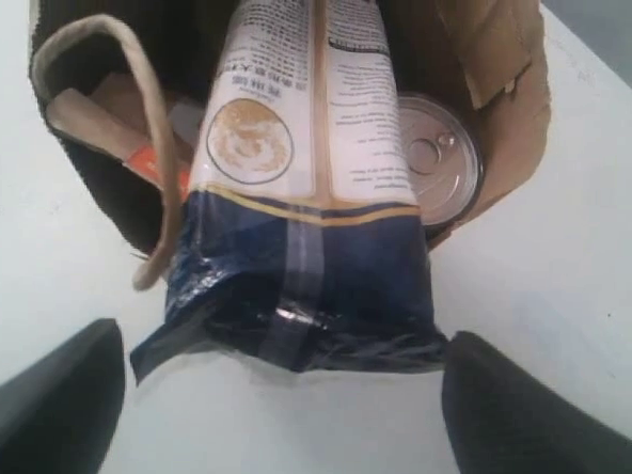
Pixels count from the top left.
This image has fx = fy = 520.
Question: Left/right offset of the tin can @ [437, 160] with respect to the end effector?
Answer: The lateral move that lines the hand up with the tin can @ [437, 160] is 5.8 cm to the right.

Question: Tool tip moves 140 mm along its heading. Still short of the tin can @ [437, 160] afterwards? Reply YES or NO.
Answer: NO.

